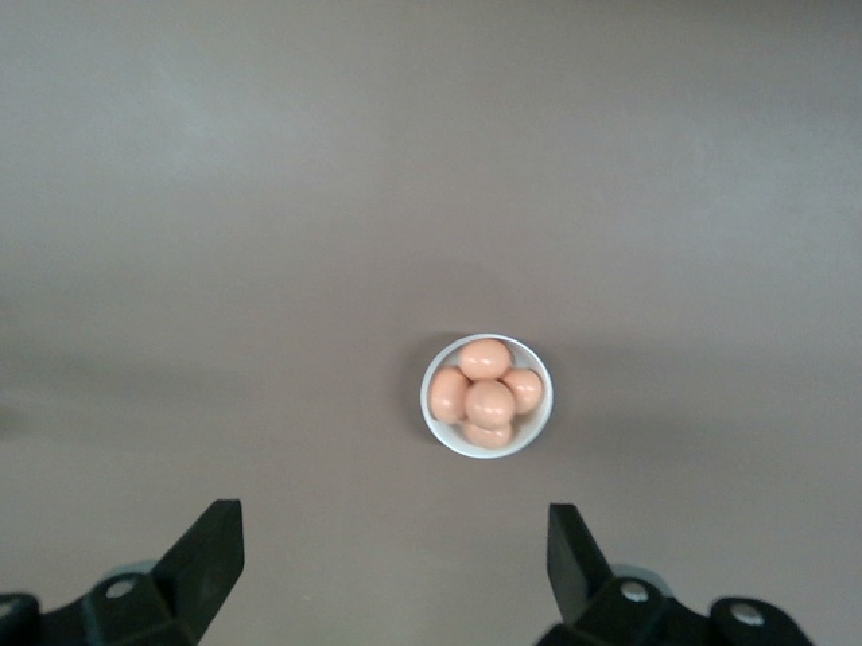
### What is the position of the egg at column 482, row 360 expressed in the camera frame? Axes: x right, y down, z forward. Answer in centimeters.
(4.3, 3.1, 46.6)

